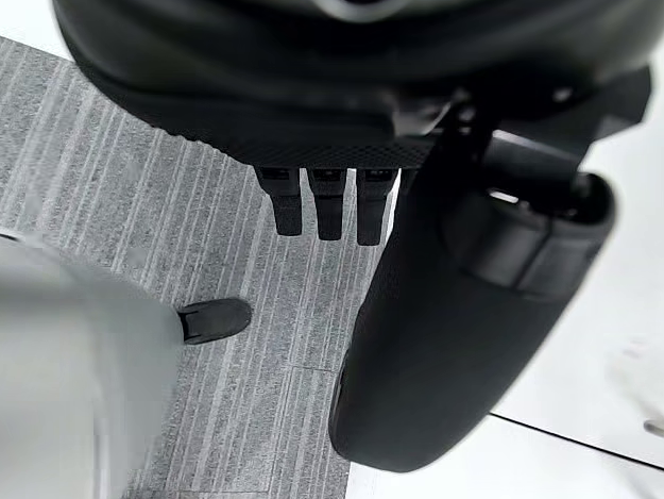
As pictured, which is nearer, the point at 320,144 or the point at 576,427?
the point at 320,144

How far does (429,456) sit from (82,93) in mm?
730

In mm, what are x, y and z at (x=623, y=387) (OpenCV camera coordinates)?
(237, 112, 240)

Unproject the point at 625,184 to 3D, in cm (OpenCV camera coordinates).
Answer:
(27.2, -6.0, 28.2)

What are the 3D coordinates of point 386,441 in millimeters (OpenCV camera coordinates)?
(11, 38, 61)

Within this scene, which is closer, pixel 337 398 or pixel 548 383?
pixel 337 398

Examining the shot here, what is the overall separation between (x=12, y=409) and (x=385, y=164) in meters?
0.20

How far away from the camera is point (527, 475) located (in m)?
0.29

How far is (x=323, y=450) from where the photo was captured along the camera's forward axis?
1.916 feet

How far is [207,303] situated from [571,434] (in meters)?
0.52

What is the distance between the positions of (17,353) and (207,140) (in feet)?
0.56

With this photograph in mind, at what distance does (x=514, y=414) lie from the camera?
31.9 centimetres

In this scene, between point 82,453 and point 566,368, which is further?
point 566,368

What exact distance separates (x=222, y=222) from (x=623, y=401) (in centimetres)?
59.1

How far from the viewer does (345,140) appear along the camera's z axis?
0.200ft

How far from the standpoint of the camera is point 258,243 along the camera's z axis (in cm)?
61.2

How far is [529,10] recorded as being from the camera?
0.04 meters

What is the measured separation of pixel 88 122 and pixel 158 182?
0.462 ft

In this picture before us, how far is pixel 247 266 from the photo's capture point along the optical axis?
596 mm

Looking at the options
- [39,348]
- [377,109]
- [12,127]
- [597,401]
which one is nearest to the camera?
[377,109]

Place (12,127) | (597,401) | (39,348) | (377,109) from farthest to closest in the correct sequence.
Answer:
(12,127) → (597,401) → (39,348) → (377,109)

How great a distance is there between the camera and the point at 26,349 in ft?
0.52

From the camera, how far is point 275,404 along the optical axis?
22.46 inches
